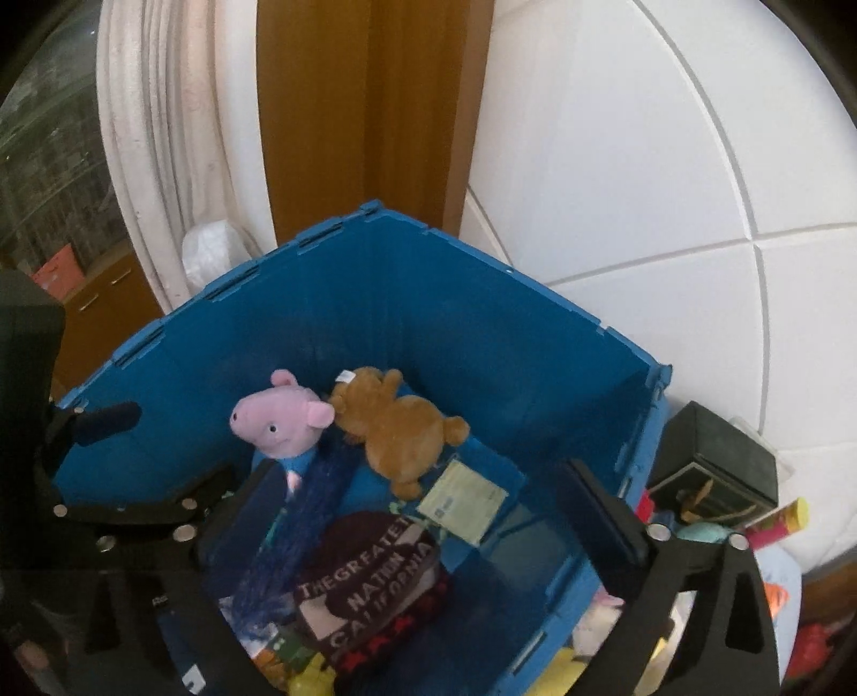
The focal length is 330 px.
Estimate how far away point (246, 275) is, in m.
0.302
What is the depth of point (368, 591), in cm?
29.6
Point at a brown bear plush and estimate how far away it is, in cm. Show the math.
Location: (406, 433)
Opposite edges: (337, 383), (435, 462)
Span in pixels = sqrt((435 - 337)^2 + (462 - 383)^2) = 126 px
Real span: about 17.4 cm
Distance = focal length * real span / span in pixels = 330 * 17.4 / 126 = 45.6 cm
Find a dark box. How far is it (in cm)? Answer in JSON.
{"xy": [700, 448], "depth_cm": 34.5}
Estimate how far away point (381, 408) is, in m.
0.451
